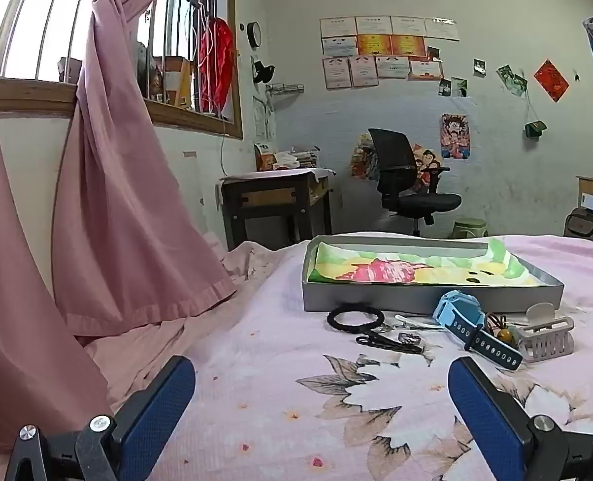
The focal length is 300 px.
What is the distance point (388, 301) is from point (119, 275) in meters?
0.50

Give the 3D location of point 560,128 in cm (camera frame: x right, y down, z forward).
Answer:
(231.3, -111.6, 180.2)

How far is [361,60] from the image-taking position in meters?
2.10

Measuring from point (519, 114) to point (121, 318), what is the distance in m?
2.90

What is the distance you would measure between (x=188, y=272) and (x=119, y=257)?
187 mm

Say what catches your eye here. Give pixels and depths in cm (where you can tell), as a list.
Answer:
- small ring (410,338)
- black office chair (407,187): 212.5 cm
- pink flowered cover (326,448): 15.0 cm
- black bead bracelet (355,317)
- grey tray (431,304): 30.1 cm
- desk (274,205): 128.2 cm

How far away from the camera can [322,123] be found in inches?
89.84

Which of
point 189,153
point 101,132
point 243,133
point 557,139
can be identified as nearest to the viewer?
point 101,132

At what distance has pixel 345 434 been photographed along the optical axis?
0.15m

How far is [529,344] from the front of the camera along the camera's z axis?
0.680 feet

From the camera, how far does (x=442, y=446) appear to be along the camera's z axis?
13.0cm

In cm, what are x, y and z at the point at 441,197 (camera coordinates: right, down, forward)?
(96.9, -30.7, 187.1)

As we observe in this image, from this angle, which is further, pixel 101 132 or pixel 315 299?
pixel 101 132

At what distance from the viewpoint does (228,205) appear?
4.274 feet

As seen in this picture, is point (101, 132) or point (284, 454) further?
point (101, 132)

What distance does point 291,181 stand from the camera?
123.1 centimetres

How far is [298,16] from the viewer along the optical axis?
2083 mm

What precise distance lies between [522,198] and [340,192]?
5.250 feet
